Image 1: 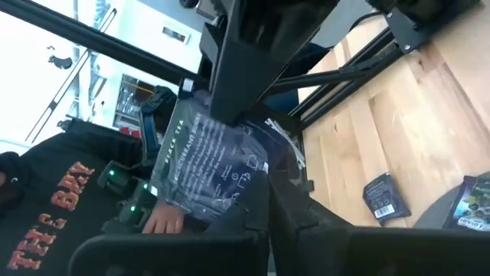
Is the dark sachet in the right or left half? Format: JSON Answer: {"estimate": "right"}
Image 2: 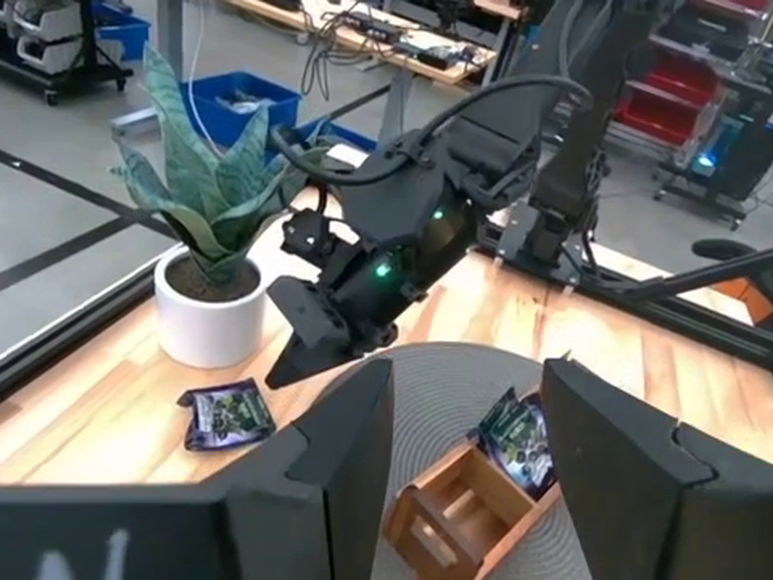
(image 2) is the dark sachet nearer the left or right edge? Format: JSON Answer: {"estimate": "left"}
